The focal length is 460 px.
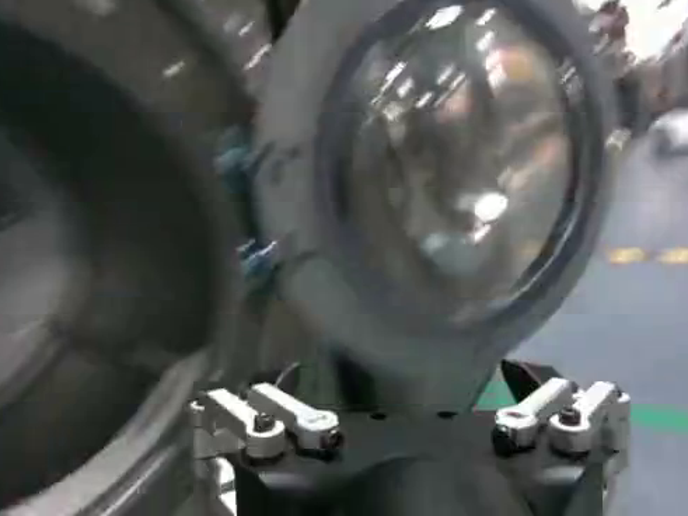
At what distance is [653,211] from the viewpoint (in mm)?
2216

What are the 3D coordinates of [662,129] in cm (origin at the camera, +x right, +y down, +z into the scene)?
(284.3, -115.0, 388.4)

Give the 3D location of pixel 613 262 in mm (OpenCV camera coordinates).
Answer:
(1028, 18, 1677)

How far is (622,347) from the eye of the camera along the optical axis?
1.143 meters

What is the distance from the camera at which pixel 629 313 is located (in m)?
1.297

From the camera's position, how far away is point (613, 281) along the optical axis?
1.529m

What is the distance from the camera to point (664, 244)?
5.761 feet

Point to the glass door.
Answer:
[439, 168]

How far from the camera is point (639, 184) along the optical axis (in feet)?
9.092

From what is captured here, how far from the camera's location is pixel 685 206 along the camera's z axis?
2.162 metres

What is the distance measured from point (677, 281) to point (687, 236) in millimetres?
511

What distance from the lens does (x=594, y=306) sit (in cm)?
137.4

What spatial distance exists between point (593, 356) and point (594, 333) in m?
0.129
